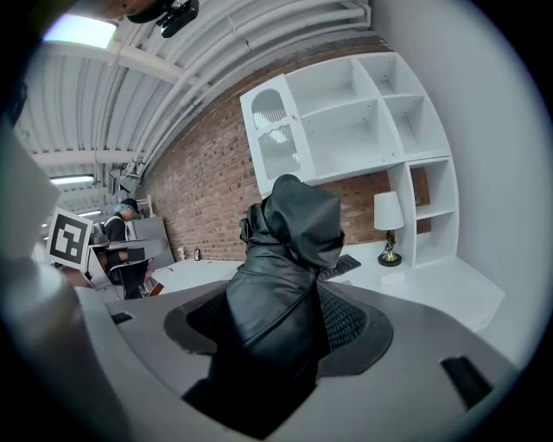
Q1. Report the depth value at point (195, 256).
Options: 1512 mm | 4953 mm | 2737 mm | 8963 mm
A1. 1512 mm

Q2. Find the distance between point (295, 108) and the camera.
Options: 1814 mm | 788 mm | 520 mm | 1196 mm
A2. 520 mm

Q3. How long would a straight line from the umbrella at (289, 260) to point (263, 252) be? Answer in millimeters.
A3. 22 mm

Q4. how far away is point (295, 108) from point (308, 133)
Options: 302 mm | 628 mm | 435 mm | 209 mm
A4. 209 mm

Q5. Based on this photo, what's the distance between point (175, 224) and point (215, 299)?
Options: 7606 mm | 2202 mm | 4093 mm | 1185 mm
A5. 2202 mm

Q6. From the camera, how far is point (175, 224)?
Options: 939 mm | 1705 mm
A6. 1705 mm

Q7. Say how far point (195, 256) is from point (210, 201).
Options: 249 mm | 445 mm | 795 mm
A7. 795 mm

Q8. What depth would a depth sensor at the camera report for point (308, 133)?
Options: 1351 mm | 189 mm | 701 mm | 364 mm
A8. 701 mm

